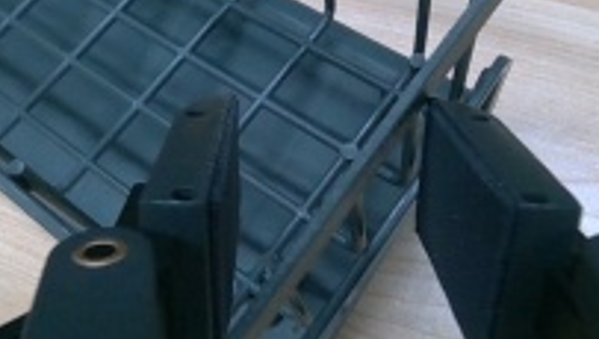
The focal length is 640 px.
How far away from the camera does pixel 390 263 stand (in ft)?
0.62

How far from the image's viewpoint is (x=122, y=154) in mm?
198

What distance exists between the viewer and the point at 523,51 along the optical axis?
213mm

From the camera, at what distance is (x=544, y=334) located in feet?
0.26

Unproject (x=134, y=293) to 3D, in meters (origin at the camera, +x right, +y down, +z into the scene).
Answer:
(-0.017, 0.012, 0.064)

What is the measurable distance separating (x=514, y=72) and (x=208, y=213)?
161 mm

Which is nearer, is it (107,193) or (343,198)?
(343,198)

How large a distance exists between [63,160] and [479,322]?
15.2cm

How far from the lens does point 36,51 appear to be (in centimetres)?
21.8

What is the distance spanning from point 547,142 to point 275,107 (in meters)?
0.08

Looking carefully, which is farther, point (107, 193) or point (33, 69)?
point (33, 69)

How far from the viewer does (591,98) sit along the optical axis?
0.20m

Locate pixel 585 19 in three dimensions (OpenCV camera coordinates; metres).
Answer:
(0.096, -0.051, 0.215)

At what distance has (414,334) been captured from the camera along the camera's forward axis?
0.18 metres

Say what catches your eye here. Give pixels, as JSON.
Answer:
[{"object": "dark wire basket", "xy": [143, 28]}]

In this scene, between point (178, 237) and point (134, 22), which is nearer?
point (178, 237)

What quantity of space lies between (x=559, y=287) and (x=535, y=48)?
153mm

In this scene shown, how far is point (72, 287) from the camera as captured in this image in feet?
0.21
